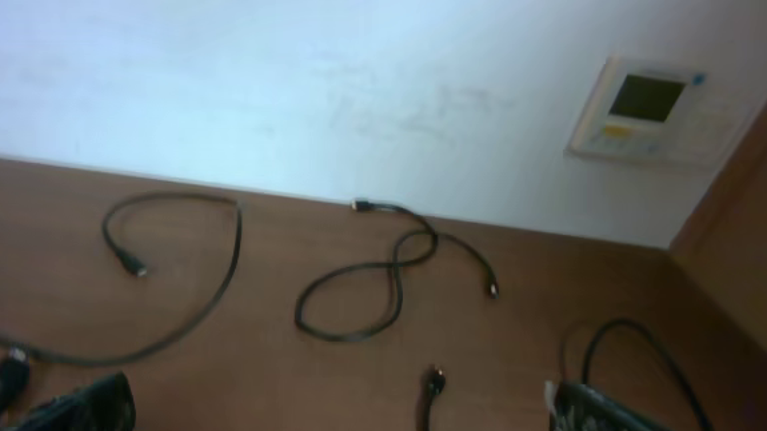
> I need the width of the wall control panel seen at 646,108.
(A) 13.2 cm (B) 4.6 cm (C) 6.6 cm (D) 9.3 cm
A
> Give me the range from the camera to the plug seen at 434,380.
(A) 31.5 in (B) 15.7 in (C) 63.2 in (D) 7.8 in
B
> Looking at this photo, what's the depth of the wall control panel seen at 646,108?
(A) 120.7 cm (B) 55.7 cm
B
